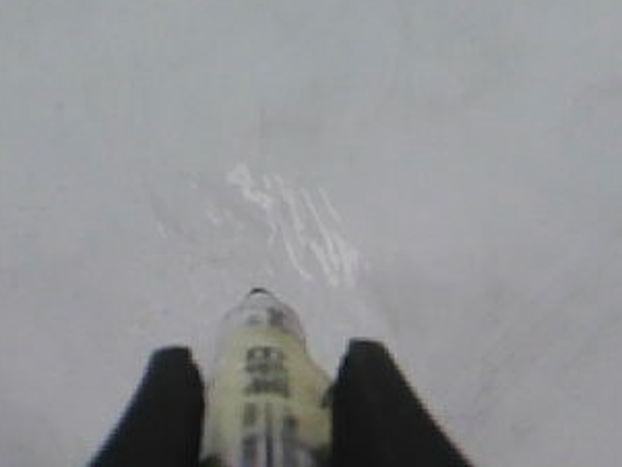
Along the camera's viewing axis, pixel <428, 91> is 25.7 centimeters out.
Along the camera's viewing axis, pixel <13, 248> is 31.6 centimeters out.
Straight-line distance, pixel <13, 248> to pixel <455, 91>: 14.9 centimeters.
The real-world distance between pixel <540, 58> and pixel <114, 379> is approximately 14.4 centimeters.
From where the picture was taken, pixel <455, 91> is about 25.3 centimeters away.
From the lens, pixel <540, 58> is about 24.4 centimeters away.
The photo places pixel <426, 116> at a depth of 25.6 centimeters.
